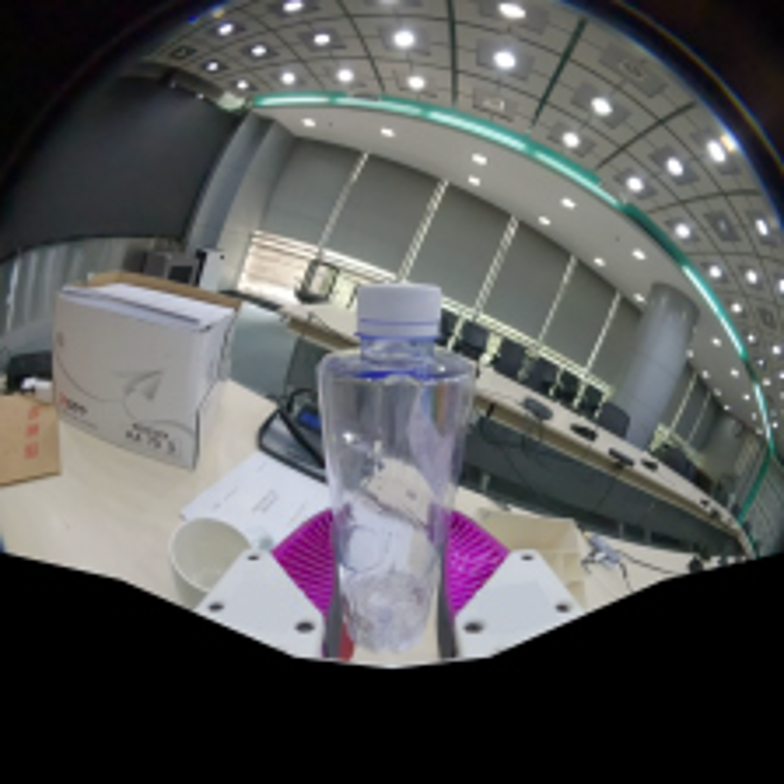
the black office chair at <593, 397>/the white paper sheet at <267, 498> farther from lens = The black office chair.
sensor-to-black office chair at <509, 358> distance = 475.8 cm.
